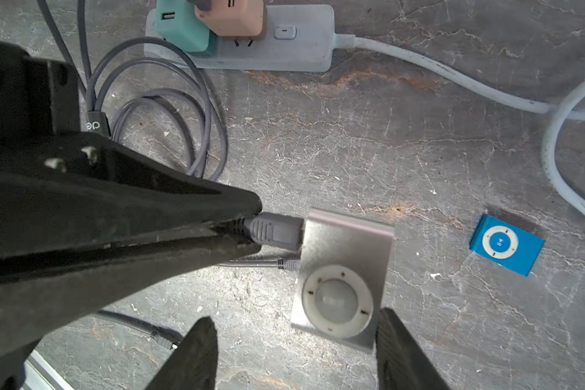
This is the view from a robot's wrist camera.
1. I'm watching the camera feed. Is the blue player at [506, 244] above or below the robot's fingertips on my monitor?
The blue player at [506, 244] appears above the robot's fingertips in the image.
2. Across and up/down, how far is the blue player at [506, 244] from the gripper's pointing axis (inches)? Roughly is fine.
In the tool frame, pointing the fingers straight at the blue player at [506, 244] calls for a shift of 6 in to the right and 2 in down.
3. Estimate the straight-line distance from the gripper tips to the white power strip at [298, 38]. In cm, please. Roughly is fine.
The white power strip at [298, 38] is 21 cm away.
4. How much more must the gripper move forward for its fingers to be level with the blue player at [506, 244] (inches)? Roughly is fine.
Approximately 4 in.
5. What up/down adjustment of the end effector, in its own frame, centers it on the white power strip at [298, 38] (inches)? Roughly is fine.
In the end effector's frame, the vertical correction needed to align with the white power strip at [298, 38] is 3 in up.
